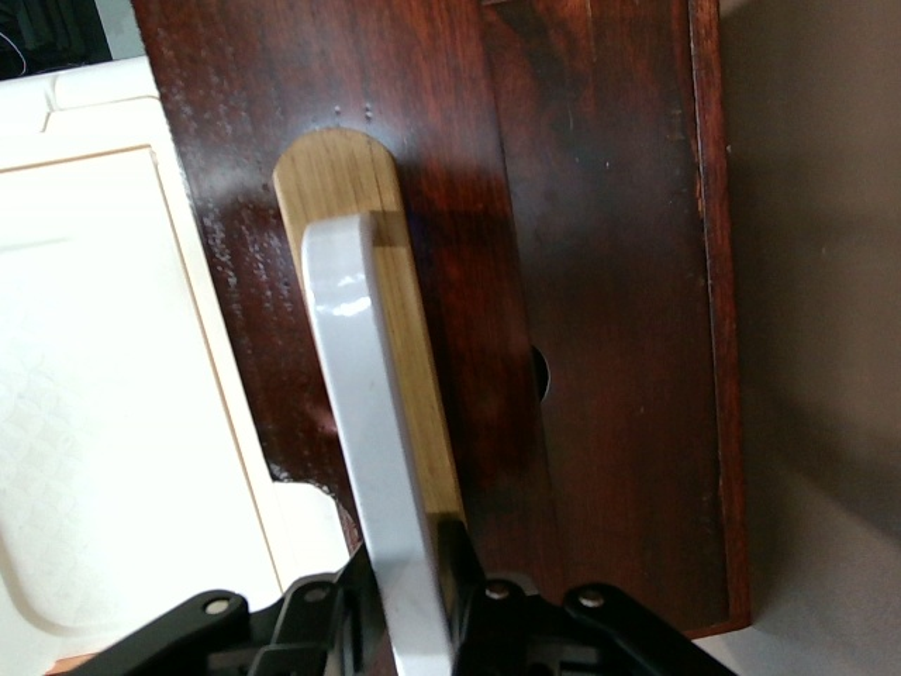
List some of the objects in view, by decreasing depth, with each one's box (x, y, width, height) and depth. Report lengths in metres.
white panel: [0, 149, 280, 510]; 0.275 m
dark wooden cabinet: [135, 0, 614, 635]; 0.237 m

